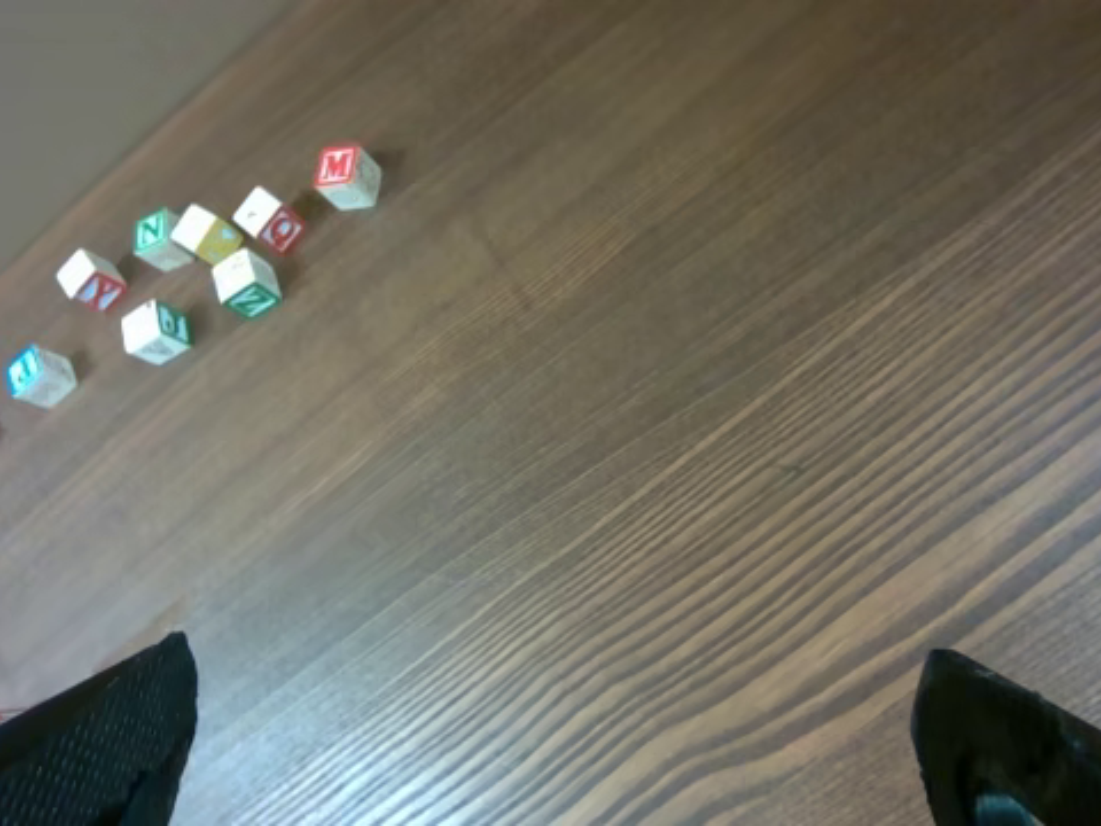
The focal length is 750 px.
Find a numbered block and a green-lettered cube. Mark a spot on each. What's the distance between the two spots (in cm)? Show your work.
Numbered block: at (349, 175), depth ≈ 49.4 cm
Green-lettered cube: at (248, 290), depth ≈ 49.8 cm
Offset in the image plane ≈ 10.2 cm
Depth offset = 49.8 - 49.4 = 0.4 cm
Total distance = √(offset in the image plane² + depth offset²) = √(10.2² + 0.4²) = 10.2 cm
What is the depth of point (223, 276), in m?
0.503
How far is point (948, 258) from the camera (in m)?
0.376
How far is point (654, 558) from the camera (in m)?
0.380
